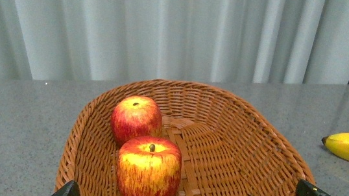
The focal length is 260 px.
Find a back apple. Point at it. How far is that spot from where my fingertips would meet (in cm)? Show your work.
Where the fingertips would meet: at (182, 183), depth ≈ 10.2 cm
Back apple: at (136, 117), depth ≈ 33.1 cm
Forward = object depth - fingertip depth = 33.1 - 10.2 = 22.9 cm
Right of the fingertips ≈ -3.9 cm
Down from the fingertips ≈ -3.6 cm
Distance = sqrt(forward^2 + right^2 + down^2) = sqrt(22.9^2 + (-3.9)^2 + (-3.6)^2) = 23.5 cm
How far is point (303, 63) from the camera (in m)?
0.636
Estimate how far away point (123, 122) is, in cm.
33.2
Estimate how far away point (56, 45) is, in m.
0.637
